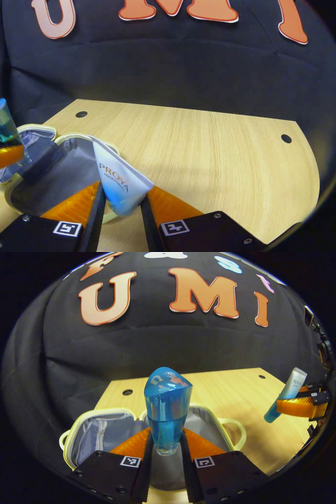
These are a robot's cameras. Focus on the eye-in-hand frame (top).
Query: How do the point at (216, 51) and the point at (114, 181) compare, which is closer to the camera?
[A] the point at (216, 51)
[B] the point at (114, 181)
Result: [B]
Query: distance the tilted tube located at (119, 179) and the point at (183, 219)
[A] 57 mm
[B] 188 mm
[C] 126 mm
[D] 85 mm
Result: [A]
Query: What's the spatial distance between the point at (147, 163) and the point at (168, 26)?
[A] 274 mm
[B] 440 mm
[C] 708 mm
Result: [B]
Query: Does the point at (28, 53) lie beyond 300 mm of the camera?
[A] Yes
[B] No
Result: [A]
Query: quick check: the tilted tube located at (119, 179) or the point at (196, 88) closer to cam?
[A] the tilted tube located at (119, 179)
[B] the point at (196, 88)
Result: [A]
